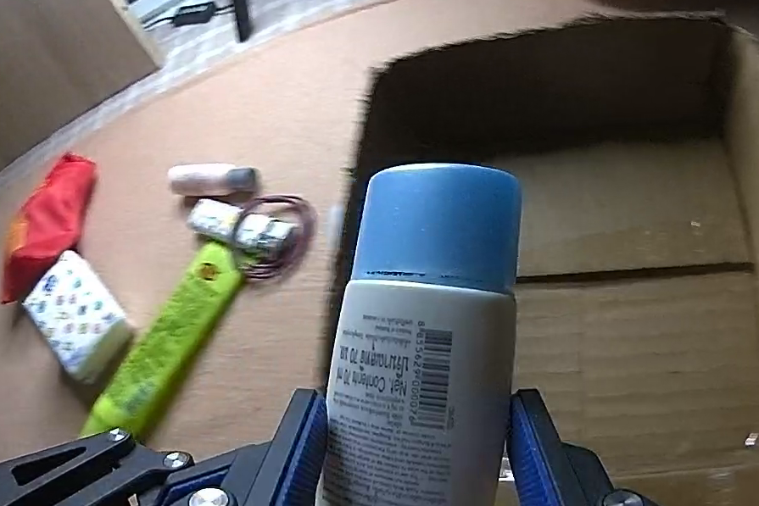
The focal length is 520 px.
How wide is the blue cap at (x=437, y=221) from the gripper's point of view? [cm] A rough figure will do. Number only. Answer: 4
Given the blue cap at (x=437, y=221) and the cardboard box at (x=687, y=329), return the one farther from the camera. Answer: cardboard box
